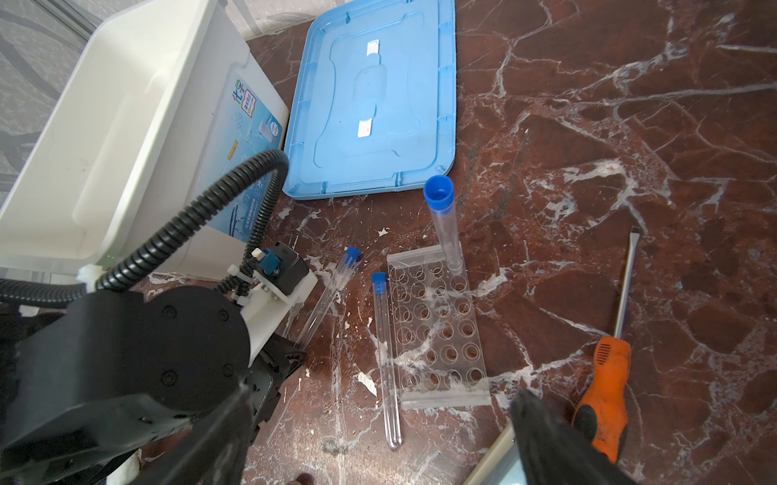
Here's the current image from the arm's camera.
Prompt: Passing an item from the spot of the orange-handled screwdriver seen at column 600, row 420 to the spot of the tube seen at column 389, row 398, which image direction does it move: left or right?
1) right
2) left
Response: 2

Prompt: Is the orange-handled screwdriver seen at column 600, row 420 the wrong answer to 'which is more to the right in this image, the orange-handled screwdriver seen at column 600, row 420 or the tube seen at column 389, row 398?'
1) yes
2) no
Response: 2

Prompt: Reading the picture upward from its lower edge, which comes last, the tube seen at column 389, row 398 or the lid seen at column 370, row 138?
1) the lid
2) the tube
Response: 1

Prompt: Suppose the wrist-camera picture is spun 180 degrees. Of the tube seen at column 389, row 398 or the lid seen at column 370, row 138, which ends up closer to the image's top?
1) the lid
2) the tube
Response: 2

